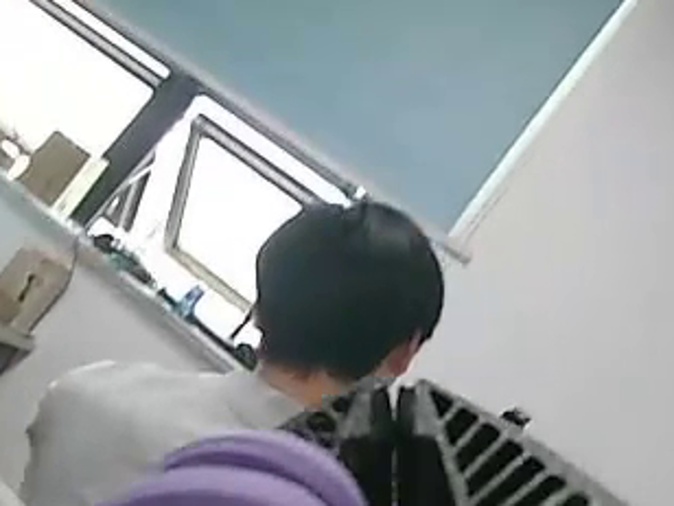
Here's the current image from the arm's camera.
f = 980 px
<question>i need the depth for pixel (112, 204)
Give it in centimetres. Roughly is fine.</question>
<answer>269 cm.</answer>
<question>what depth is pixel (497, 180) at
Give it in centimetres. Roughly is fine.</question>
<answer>229 cm.</answer>
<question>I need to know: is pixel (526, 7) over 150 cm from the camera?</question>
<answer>Yes.</answer>
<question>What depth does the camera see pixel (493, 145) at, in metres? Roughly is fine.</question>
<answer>2.34 m.</answer>
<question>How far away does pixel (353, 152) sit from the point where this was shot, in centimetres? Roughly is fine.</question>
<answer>246 cm.</answer>
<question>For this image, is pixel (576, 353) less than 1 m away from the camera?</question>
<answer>No.</answer>
